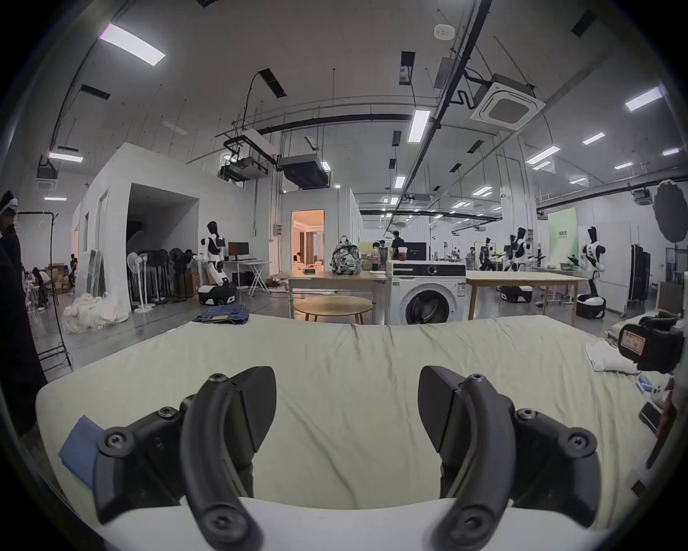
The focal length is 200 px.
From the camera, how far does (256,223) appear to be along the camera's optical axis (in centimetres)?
587.5

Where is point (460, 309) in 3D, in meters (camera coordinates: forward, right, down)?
(1.409, 0.903, 0.262)

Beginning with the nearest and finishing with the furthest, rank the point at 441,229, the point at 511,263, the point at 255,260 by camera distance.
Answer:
1. the point at 511,263
2. the point at 255,260
3. the point at 441,229

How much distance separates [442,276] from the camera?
138.7 centimetres

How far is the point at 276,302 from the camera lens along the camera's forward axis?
3872mm

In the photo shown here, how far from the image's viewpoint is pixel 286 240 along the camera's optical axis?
660.9cm

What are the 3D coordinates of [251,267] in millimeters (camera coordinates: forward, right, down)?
(5231, -2556, -236)

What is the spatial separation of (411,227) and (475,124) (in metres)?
4.590

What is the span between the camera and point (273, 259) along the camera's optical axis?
6.201 metres

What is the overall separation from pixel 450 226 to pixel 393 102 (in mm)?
5239

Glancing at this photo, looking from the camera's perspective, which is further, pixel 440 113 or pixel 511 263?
pixel 511 263

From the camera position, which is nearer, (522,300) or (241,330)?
(241,330)

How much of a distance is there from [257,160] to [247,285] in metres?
3.825

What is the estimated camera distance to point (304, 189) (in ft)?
20.976

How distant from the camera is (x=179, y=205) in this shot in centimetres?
395.7

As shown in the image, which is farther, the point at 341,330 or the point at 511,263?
the point at 511,263

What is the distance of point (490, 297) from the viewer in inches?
158.93

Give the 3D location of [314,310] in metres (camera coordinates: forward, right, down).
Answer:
(1.728, -0.256, 0.293)

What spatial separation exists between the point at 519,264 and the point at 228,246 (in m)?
6.871

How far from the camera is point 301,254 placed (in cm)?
718.5

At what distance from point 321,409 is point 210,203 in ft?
18.415

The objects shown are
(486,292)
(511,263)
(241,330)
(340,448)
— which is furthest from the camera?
(486,292)

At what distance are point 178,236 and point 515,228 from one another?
9.686 m
